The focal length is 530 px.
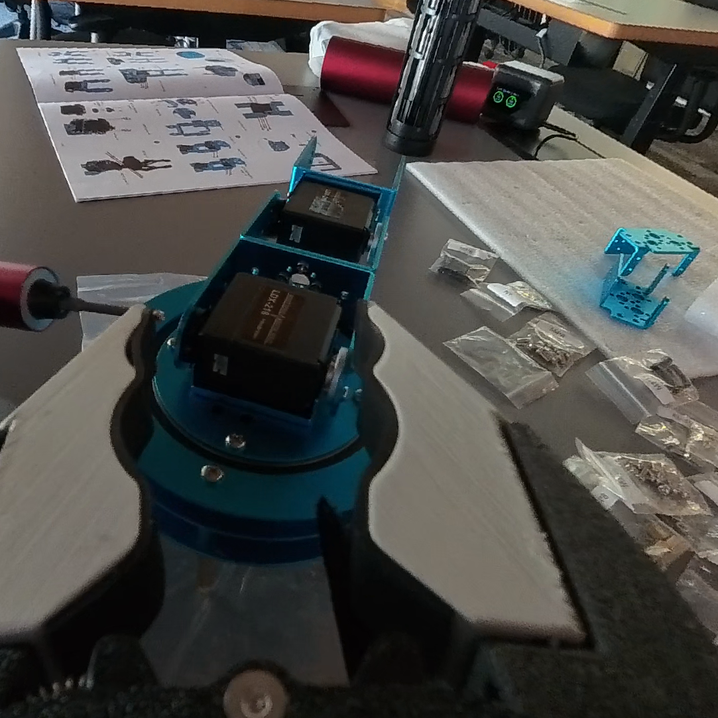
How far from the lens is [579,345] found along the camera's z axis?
382 mm

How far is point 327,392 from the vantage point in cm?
17.1

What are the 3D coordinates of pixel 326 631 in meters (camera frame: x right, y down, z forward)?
(-0.015, 0.104, 0.204)

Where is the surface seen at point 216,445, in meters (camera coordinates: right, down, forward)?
(-0.045, 0.027, 0.160)

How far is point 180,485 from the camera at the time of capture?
14.7cm

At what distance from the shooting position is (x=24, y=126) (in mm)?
461

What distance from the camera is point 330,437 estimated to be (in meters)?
0.17

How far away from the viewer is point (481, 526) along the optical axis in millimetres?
78

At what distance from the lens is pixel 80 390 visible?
0.09 m

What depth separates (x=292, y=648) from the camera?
19.6cm

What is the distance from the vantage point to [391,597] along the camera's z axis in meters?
0.07

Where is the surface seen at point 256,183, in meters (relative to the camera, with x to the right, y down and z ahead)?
(-0.096, -0.156, 0.467)

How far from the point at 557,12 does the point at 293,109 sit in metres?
1.34

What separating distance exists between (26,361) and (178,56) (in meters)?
0.60
